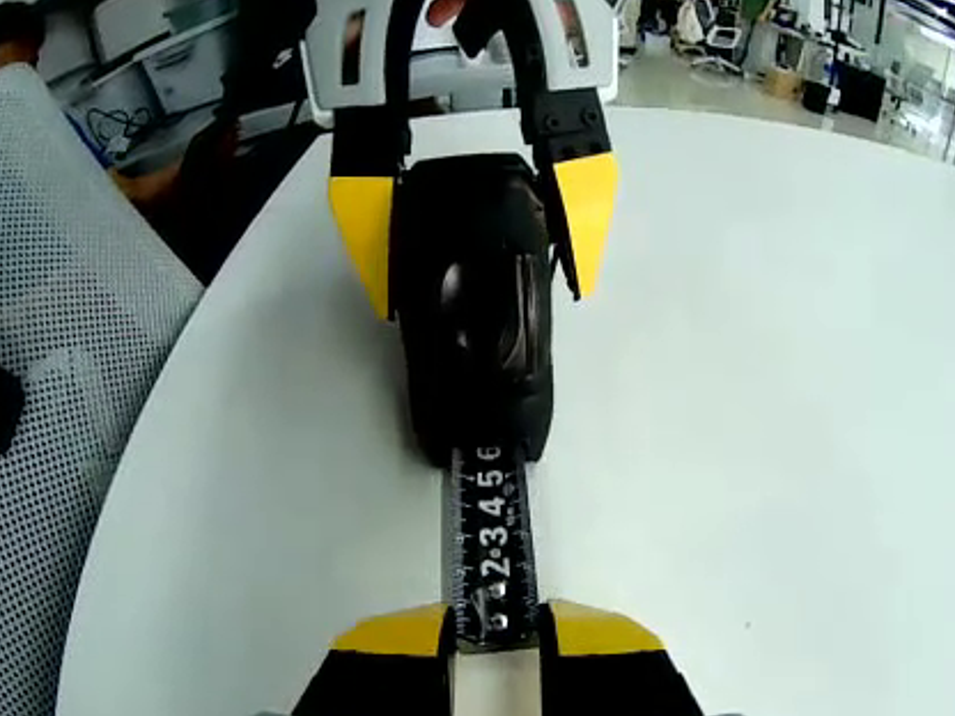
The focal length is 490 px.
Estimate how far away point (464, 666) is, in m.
0.118
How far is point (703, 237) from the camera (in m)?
0.260
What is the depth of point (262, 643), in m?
0.124
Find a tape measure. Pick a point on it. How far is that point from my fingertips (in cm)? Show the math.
Where the fingertips would meet: at (499, 601), depth ≈ 12.5 cm
Tape measure: at (490, 526), depth ≈ 13.5 cm
Ahead = object depth − fingertip depth = 13.5 − 12.5 = 1.0 cm
Right of the fingertips ≈ -0.3 cm
Down from the fingertips ≈ -1.9 cm
Straight-line distance = √(ahead² + right² + down²) = √(1.0² + (-0.3)² + (-1.9)²) = 2.2 cm
